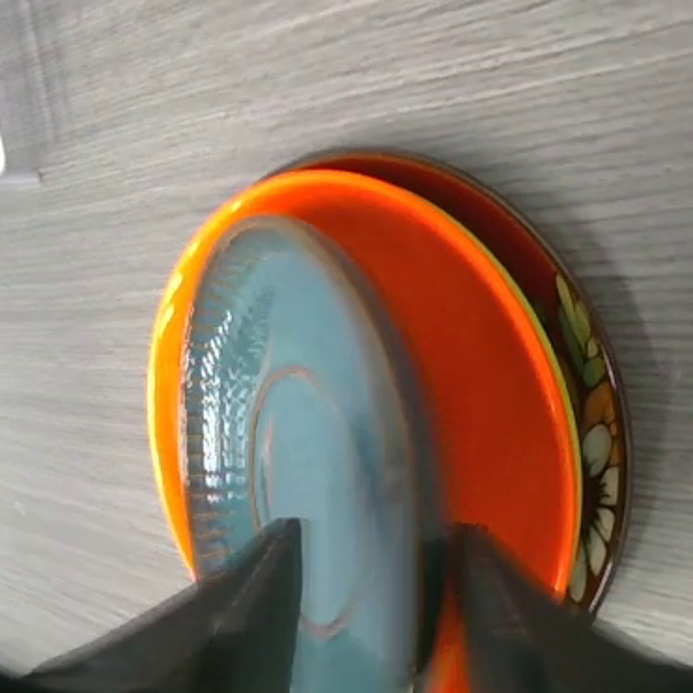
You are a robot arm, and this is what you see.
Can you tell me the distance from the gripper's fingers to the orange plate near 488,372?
Roughly 40 mm.
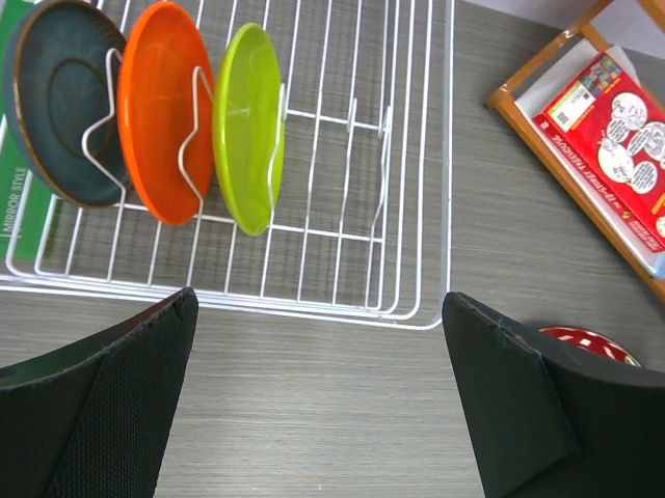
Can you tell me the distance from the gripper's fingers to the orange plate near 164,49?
Roughly 220 mm.
